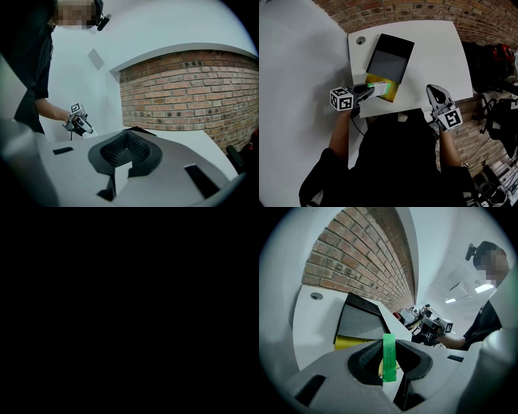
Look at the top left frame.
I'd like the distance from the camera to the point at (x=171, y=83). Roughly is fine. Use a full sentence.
The estimated depth of the point at (x=171, y=83) from the camera is 44 cm.
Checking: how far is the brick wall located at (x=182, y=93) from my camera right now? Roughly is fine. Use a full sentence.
The z-distance from the camera to the brick wall located at (x=182, y=93) is 40 cm.
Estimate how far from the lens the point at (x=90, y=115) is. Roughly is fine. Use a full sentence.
Relative to the camera, the point at (x=90, y=115) sits at a depth of 56 cm.
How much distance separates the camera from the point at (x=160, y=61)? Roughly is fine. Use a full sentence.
From the lens, the point at (x=160, y=61) is about 48 cm away.
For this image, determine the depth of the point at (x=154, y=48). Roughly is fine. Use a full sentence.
The camera depth at the point at (x=154, y=48) is 37 cm.
